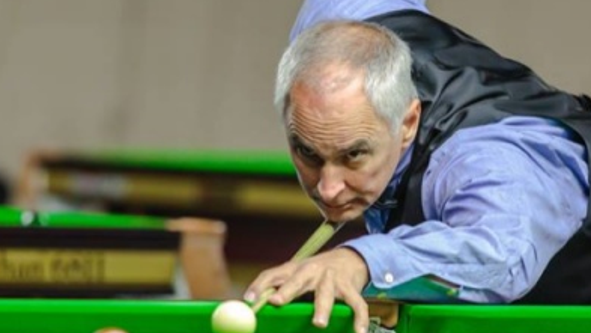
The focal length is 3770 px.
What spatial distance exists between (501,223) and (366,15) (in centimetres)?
135

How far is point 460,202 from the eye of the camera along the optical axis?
511cm

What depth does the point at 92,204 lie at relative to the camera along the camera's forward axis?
42.9ft

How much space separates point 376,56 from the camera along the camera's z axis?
5.30 metres

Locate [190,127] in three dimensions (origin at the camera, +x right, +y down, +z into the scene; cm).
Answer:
(-50, -19, 1793)

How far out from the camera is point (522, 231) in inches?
198

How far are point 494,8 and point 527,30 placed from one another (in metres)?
0.20

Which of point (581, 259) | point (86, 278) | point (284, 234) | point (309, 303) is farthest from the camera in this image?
point (284, 234)

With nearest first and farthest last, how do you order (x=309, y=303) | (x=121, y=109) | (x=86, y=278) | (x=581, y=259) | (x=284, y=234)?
1. (x=309, y=303)
2. (x=581, y=259)
3. (x=86, y=278)
4. (x=284, y=234)
5. (x=121, y=109)

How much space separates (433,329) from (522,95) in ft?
3.39

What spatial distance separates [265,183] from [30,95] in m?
6.64

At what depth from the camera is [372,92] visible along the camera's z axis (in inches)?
206

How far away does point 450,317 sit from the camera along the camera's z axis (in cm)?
479

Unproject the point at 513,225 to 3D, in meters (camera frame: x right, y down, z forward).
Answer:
(0.29, 0.08, 5.02)

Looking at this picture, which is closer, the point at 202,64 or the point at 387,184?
the point at 387,184

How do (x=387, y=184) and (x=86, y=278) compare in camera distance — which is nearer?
(x=387, y=184)

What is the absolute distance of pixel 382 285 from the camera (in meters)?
4.88

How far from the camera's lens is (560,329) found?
475cm

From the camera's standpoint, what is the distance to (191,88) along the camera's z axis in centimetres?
1793

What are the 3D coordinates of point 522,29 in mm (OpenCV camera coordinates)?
(1100, -663, 18266)

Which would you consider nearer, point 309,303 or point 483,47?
point 309,303

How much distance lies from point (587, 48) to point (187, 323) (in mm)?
13765

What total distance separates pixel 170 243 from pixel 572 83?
9.98 metres
